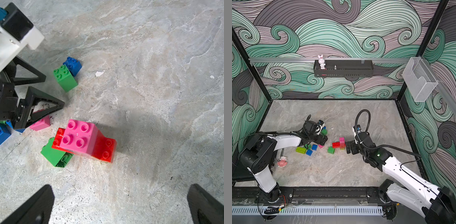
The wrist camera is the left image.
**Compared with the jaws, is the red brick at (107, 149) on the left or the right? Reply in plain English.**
Left!

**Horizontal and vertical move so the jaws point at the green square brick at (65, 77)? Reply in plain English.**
11.4cm to the left and 2.1cm up should do it.

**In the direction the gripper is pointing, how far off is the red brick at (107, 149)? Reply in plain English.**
9.6cm.

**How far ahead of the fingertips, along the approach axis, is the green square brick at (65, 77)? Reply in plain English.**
22.9cm in the pointing direction.

